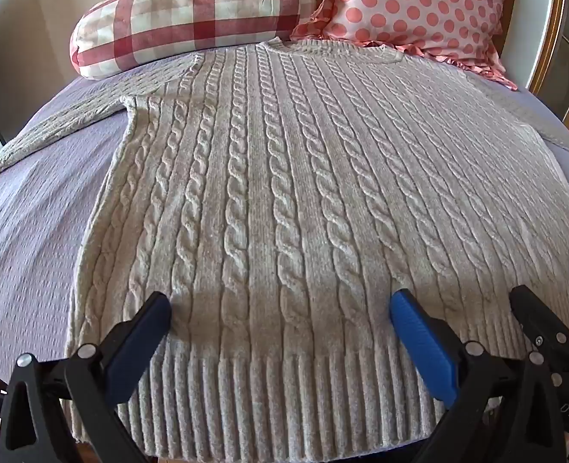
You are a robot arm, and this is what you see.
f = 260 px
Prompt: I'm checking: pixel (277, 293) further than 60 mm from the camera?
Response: yep

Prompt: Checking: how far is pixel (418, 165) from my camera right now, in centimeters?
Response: approximately 16.7 cm

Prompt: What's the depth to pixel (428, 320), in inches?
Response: approximately 3.2 in

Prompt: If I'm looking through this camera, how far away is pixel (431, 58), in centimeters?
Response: approximately 36.6 cm

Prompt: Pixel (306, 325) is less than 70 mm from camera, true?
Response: nope

